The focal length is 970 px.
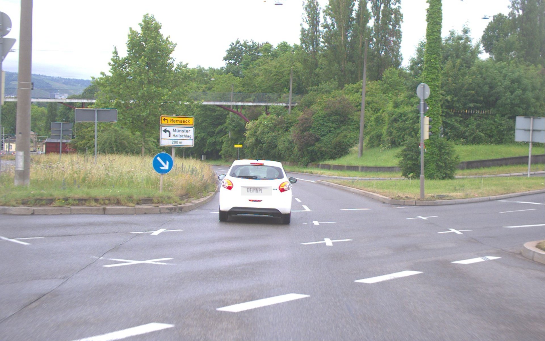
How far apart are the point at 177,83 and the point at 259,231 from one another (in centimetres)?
4634

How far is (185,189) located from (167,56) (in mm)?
38496

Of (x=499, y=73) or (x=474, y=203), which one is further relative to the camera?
(x=499, y=73)

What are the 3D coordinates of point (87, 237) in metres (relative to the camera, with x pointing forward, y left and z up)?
(17.16, 3.24, -1.24)

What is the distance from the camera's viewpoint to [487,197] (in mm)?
38625

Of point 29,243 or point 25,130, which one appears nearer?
point 29,243

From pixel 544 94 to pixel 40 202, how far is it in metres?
64.4

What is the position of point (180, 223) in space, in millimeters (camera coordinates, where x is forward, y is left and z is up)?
(21150, 1957, -1225)

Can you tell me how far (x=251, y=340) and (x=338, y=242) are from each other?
1012cm

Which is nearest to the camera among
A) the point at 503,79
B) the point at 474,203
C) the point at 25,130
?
the point at 25,130

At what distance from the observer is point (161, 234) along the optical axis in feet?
61.2

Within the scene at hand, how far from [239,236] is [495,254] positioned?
493 cm

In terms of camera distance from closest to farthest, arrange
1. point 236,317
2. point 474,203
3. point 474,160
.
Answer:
point 236,317 → point 474,203 → point 474,160

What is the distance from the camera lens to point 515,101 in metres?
77.9

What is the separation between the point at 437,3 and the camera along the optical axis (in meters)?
55.9

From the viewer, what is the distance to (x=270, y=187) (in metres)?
21.5

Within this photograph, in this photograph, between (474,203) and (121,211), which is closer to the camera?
(121,211)

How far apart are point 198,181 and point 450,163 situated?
28.2 metres

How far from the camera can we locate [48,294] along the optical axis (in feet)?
34.6

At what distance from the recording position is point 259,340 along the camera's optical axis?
27.0ft

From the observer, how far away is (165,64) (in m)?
65.8

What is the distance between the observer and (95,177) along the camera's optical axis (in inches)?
1131

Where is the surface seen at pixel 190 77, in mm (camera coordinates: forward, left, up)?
(67119, 5552, 6118)
